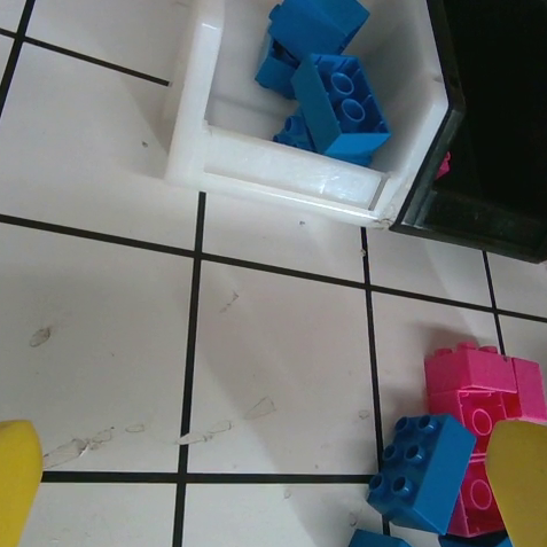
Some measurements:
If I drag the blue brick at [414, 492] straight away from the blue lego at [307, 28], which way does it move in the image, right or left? right
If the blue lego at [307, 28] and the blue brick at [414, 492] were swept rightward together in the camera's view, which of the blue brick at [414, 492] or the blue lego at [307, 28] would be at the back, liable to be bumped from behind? the blue lego
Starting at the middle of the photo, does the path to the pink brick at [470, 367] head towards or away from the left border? away from
